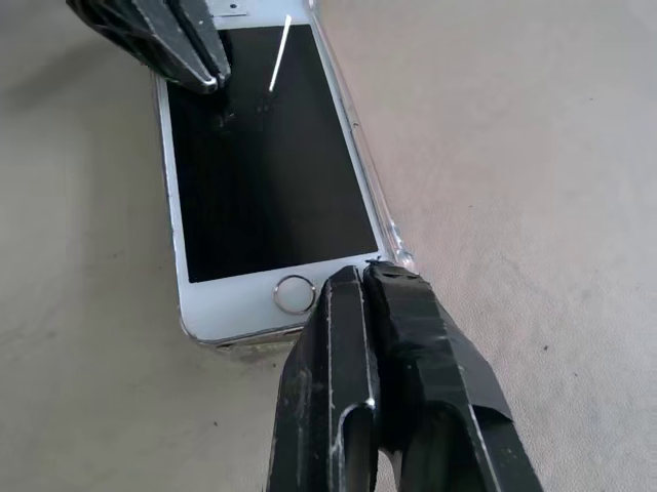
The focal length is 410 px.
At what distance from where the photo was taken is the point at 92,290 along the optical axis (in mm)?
109

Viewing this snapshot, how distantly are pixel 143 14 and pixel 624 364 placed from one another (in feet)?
0.517

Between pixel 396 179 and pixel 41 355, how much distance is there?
112 mm

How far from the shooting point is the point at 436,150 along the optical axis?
5.40 inches

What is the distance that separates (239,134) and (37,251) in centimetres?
6.6

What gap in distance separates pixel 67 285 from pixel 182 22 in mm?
78

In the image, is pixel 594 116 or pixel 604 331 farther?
pixel 594 116

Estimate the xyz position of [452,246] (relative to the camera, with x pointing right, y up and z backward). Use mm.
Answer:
(39, 0, -124)

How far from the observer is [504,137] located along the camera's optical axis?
141 millimetres

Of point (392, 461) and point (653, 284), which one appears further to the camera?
point (653, 284)

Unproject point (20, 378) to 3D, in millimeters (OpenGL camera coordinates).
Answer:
(-76, -34, -101)

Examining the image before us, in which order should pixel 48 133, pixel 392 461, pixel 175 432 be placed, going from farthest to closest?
1. pixel 48 133
2. pixel 175 432
3. pixel 392 461

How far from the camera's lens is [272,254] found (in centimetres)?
10.2

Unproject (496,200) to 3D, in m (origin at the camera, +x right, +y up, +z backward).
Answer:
(0.056, 0.015, -0.131)

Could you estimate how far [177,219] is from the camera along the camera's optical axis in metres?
0.101

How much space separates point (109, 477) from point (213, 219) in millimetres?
65

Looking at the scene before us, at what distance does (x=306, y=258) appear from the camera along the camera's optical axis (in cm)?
10.3

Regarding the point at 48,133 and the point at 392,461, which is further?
the point at 48,133

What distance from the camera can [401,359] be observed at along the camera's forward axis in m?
0.062

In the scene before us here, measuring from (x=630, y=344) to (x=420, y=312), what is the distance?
0.086 m

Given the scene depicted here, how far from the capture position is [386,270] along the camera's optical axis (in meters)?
0.085

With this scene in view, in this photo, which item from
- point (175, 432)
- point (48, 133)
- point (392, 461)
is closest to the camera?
point (392, 461)

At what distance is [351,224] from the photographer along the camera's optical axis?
0.356 ft
